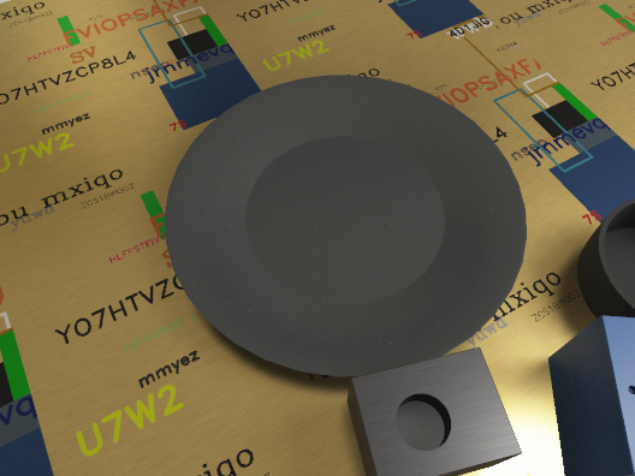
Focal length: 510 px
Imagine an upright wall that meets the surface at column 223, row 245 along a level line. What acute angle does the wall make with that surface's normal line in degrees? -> 17
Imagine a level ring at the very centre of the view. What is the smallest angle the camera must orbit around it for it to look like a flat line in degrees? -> 59
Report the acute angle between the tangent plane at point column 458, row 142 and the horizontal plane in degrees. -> 17
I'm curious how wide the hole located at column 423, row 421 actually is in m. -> 0.030
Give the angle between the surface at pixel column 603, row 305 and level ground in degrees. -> 87
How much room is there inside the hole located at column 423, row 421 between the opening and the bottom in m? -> 0.017
